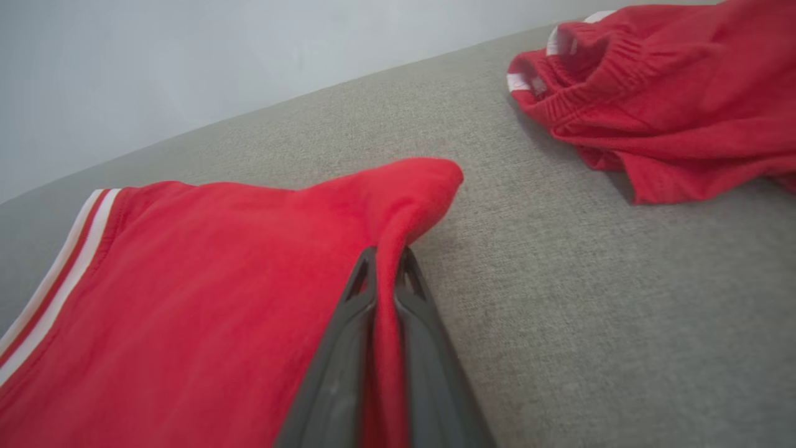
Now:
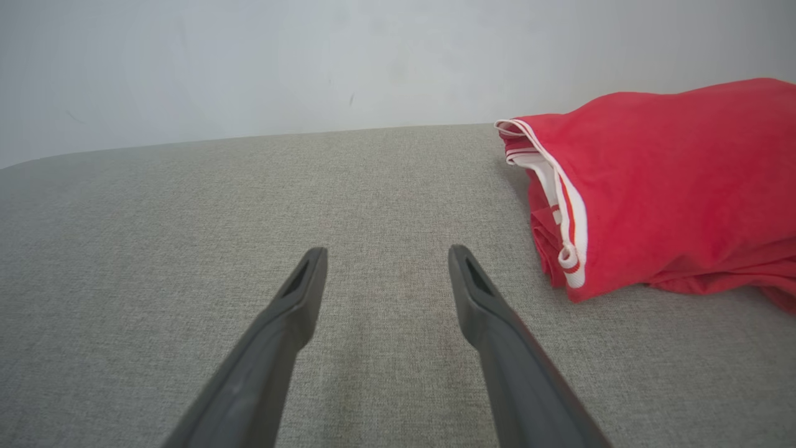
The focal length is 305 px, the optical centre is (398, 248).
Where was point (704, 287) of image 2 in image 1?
[703, 191]
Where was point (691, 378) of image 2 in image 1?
[693, 307]
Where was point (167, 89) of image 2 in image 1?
[107, 97]
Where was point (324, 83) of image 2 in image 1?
[264, 49]
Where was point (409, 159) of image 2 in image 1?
[353, 111]
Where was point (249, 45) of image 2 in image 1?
[172, 26]
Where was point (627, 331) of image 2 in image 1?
[610, 263]
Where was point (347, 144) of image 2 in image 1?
[287, 111]
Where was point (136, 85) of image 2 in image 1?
[76, 101]
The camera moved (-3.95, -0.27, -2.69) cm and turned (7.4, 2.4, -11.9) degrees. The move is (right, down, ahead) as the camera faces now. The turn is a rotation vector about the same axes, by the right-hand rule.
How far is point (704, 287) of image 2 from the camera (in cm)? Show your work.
Same point in image 1: (703, 191)
Lens distortion: too large to triangulate
Estimated depth ≈ 16.3 cm
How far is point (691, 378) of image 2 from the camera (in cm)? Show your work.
Same point in image 1: (693, 307)
Lens distortion: too large to triangulate
Estimated depth ≈ 13.8 cm
